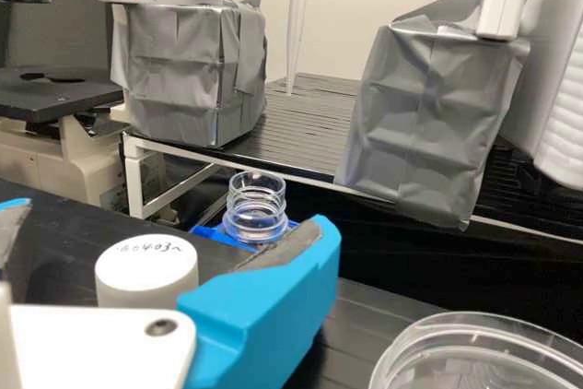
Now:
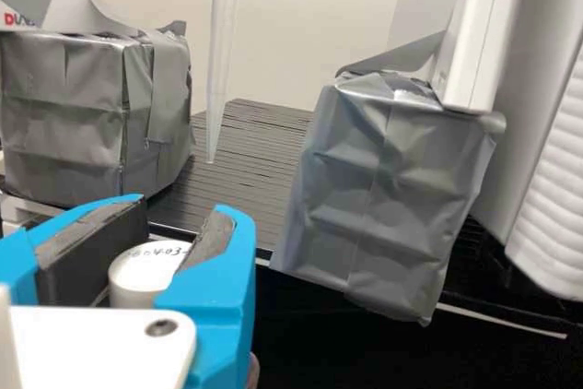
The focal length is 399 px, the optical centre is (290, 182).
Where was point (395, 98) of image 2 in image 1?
[438, 32]
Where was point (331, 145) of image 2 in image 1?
[384, 75]
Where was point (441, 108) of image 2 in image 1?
[476, 38]
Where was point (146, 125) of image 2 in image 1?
[235, 77]
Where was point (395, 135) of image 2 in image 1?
[438, 63]
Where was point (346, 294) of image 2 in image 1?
[397, 204]
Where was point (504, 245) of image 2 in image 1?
[533, 158]
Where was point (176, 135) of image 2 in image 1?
[255, 89]
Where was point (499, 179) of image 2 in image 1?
[532, 104]
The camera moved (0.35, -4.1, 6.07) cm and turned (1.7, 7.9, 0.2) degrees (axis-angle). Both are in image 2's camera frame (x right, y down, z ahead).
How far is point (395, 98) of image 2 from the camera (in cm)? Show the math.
Match in image 1: (438, 32)
Lens distortion: small
Corrected for the turn = (438, 32) rotated by (-1.7, -7.9, -0.2) degrees = (376, 51)
Parallax in y = 51 - 98 = -47 px
Pixels from centre = 51 - 182 = -131 px
Depth = (focal length * move down - pixels from centre * move ahead) / parallax = (399 * (-4.1) - (-131) * 6.07) / (-47) = (-1635.9 - (-795.17)) / (-47) = -840.73 / (-47) = 17.9 cm
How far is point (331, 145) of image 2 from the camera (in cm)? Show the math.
Match in image 1: (384, 75)
Lens distortion: small
Corrected for the turn = (384, 75) rotated by (-1.7, -7.9, -0.2) degrees = (327, 90)
Parallax in y = 90 - 145 = -55 px
Pixels from centre = 90 - 182 = -92 px
Depth = (focal length * move down - pixels from centre * move ahead) / parallax = (399 * (-4.1) - (-92) * 6.07) / (-55) = (-1635.9 - (-558.44)) / (-55) = -1077.46 / (-55) = 19.6 cm
